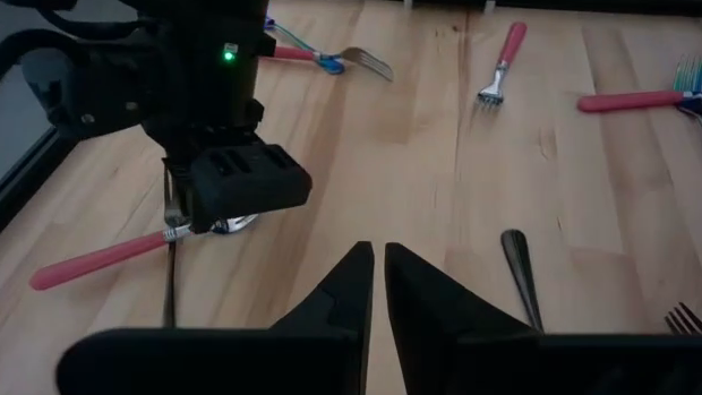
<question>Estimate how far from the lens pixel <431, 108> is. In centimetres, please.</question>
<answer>38.3 cm.</answer>
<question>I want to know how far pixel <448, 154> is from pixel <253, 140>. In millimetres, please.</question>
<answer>197 mm.</answer>
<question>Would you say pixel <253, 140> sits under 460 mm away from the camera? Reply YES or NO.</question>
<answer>YES.</answer>
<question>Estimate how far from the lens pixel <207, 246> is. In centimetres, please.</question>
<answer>30.5 cm.</answer>
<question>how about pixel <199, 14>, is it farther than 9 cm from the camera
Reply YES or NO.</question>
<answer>YES.</answer>
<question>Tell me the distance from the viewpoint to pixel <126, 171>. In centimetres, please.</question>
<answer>35.8 cm.</answer>
